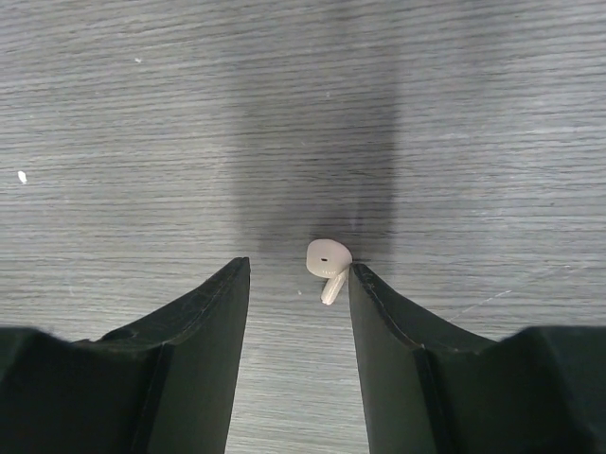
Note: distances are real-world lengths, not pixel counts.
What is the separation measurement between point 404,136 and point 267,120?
0.049 metres

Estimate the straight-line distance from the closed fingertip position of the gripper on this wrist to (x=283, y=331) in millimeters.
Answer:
42

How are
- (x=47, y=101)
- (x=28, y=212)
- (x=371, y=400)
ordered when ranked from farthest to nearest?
(x=28, y=212)
(x=47, y=101)
(x=371, y=400)

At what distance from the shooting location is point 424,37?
0.376ft

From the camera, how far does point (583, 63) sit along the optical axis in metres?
0.111

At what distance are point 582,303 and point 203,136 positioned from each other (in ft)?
0.528

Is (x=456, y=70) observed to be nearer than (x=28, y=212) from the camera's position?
Yes

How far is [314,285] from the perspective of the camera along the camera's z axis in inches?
6.35

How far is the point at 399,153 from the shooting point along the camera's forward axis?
0.430 feet

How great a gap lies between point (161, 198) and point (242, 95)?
0.057 metres

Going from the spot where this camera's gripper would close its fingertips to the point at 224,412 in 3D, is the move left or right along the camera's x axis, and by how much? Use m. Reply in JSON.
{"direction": "left", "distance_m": 0.020}

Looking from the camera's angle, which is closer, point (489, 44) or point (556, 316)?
point (489, 44)

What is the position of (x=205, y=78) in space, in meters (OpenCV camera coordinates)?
(-0.035, -0.053, 0.131)

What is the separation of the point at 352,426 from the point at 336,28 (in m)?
0.188

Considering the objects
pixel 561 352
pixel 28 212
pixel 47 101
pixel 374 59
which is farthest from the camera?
pixel 28 212

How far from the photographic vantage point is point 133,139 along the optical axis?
14.6cm

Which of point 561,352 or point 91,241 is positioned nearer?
point 561,352

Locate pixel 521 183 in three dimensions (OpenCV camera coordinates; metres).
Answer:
(0.076, -0.015, 0.128)

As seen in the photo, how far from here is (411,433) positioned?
0.069 meters

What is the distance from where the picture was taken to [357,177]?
0.451 ft

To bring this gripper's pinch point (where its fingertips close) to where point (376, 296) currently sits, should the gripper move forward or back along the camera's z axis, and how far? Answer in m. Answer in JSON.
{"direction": "back", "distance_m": 0.047}

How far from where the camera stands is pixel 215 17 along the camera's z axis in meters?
0.122

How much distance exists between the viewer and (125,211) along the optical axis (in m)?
0.162

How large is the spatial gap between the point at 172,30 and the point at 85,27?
33 mm

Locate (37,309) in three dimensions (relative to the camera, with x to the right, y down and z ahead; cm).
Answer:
(-14.5, 4.5, 19.9)

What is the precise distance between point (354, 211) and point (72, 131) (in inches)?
4.67

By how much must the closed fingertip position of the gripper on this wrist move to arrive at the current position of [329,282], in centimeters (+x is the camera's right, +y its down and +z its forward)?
(1.3, 0.6, 0.8)
